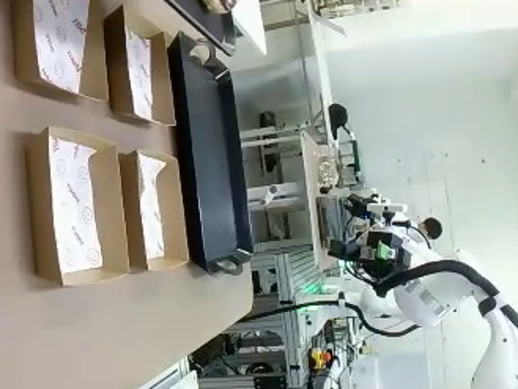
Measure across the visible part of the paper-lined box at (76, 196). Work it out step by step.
Physical span ≈ 15.8 cm
Endpoints: (71, 131), (84, 284)
Span in the image = sqrt((84 - 71)^2 + (284 - 131)^2) = 154 px
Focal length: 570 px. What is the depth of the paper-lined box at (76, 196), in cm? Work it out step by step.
Distance = focal length * physical span / span in the image = 570 * 15.8 / 154 = 58.5 cm
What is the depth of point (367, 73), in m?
4.237
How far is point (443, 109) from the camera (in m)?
4.188
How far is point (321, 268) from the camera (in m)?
2.525
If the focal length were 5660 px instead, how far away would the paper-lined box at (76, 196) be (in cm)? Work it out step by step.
Distance = focal length * physical span / span in the image = 5660 * 15.8 / 154 = 580.7 cm
